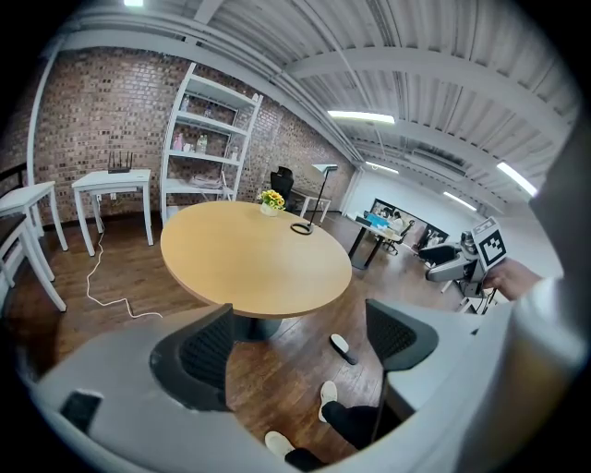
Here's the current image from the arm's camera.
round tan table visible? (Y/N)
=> Y
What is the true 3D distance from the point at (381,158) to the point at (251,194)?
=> 5.48 m
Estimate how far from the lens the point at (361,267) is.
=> 2.43 m
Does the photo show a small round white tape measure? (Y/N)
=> N
